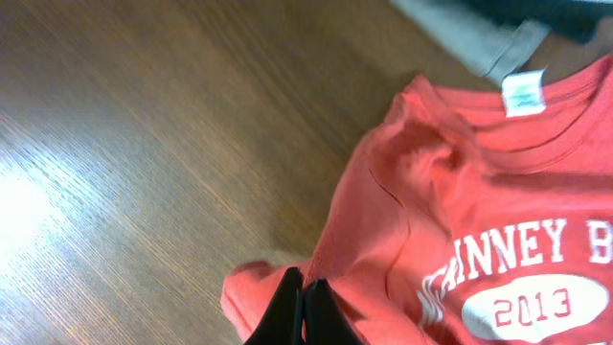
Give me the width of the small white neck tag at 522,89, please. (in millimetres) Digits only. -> 38
